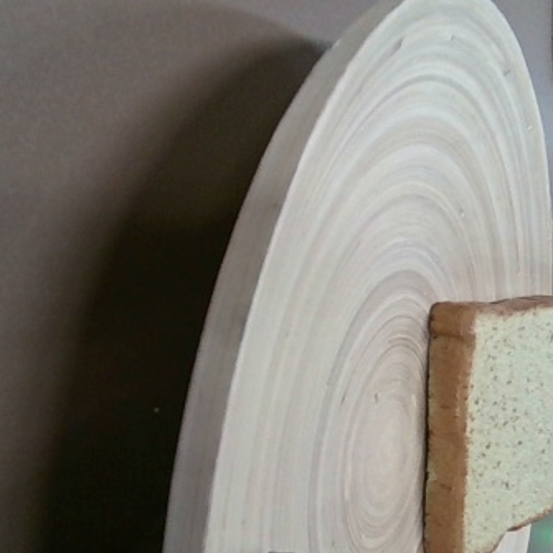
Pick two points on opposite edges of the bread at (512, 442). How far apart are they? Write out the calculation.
True size ~ 10.3 cm
Opposite edges: (510, 530), (516, 299)
Apparent size = sqrt((516 - 510)**2 + (530 - 299)**2) = 231 px
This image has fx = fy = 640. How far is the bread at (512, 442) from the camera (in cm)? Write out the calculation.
Distance from the camera = focal length * true size / apparent size = 640 * 10.3 / 231 = 28.5 cm
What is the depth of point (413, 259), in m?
0.226
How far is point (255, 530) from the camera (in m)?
0.140
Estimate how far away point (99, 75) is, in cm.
12.5
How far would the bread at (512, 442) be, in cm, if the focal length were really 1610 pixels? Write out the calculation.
Distance from the camera = focal length * true size / apparent size = 1610 * 10.3 / 231 = 71.8 cm
